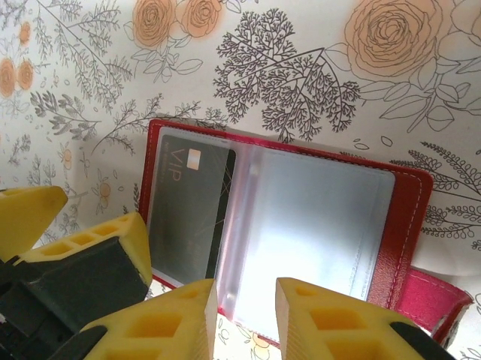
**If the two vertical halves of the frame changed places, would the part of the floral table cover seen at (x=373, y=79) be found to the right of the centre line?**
No.

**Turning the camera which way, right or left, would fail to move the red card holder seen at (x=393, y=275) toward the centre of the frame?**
Left.

